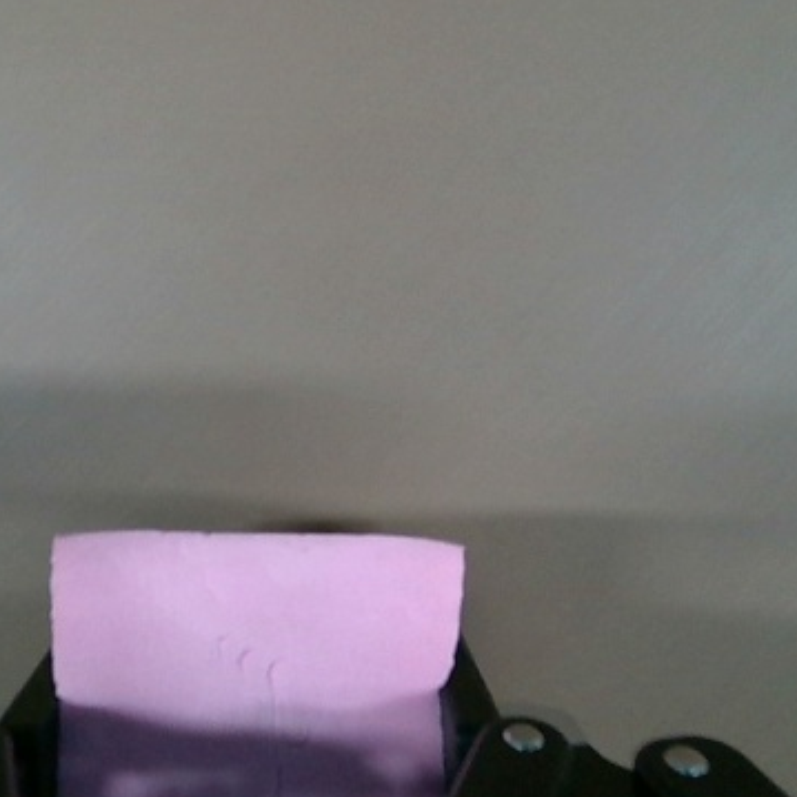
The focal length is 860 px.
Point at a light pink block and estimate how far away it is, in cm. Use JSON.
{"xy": [254, 653], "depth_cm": 12.9}
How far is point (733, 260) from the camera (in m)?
0.21
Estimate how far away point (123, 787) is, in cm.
12.5
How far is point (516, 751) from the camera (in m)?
0.11
